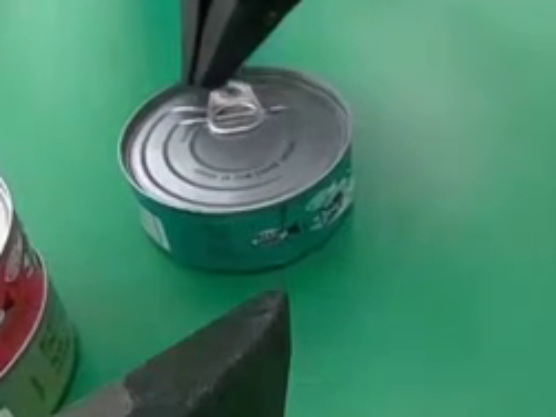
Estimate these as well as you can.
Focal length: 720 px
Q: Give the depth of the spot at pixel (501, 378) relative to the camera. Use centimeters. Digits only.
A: 22.0
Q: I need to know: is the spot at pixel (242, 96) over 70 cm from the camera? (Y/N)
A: N
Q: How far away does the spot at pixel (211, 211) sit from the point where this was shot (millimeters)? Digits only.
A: 247
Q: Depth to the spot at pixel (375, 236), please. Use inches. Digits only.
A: 10.6
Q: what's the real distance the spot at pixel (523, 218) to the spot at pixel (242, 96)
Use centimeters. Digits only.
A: 11.7
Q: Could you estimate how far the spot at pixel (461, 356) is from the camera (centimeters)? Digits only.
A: 22.7
